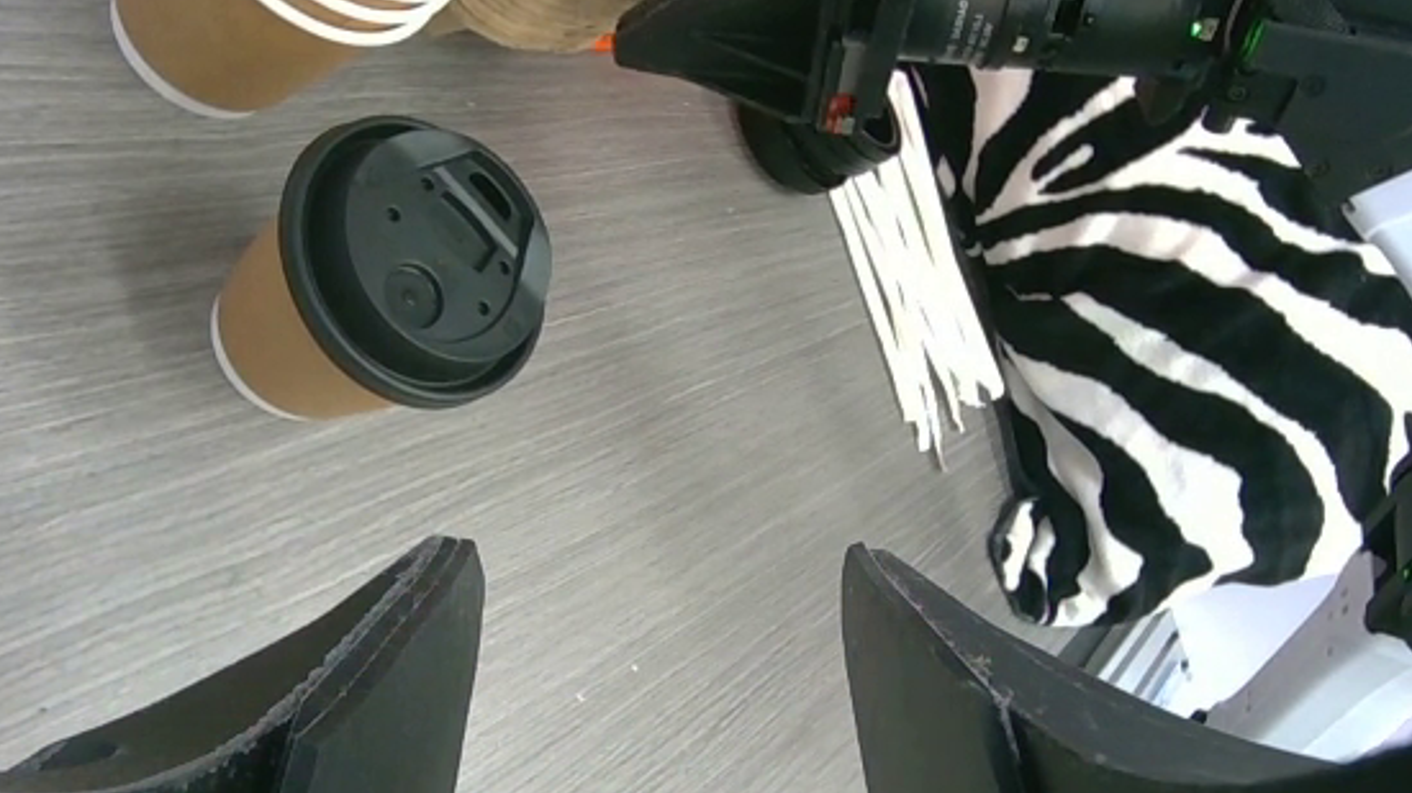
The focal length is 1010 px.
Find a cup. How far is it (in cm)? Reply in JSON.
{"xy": [396, 283], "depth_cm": 28.5}
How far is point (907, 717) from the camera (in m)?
0.106
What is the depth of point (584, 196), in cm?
49.3
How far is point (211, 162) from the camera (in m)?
0.359
